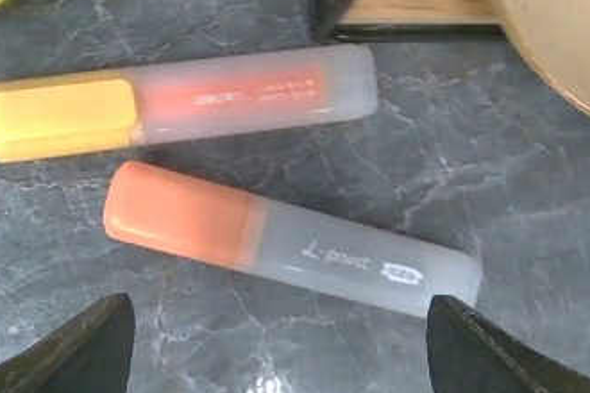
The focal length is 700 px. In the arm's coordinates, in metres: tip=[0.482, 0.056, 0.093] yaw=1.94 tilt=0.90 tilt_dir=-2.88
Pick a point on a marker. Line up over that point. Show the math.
Marker: at (158, 209)
Where the gripper would land: (247, 288)
Gap right in the picture ~ -0.027 m
Gap up in the picture ~ 0.024 m
Picture right, in the arm's axes = (cos(yaw), sin(yaw)) = (cos(1.94), sin(1.94)) = (-0.361, 0.933)
Picture up, in the arm's axes = (-sin(yaw), cos(yaw)) = (-0.933, -0.361)
Move = gap right * picture right + gap up * picture up = -0.027 * (-0.361, 0.933) + 0.024 * (-0.933, -0.361) = (-0.013, -0.034) m
New position = tip + move = (0.482, 0.056) + (-0.013, -0.034) = (0.469, 0.022) m
Length of the move = sqrt((-0.013)**2 + (-0.034)**2) = 0.036 m
Lined up before the move (within 0.02 m)? 0.036 >= 0.02, so no
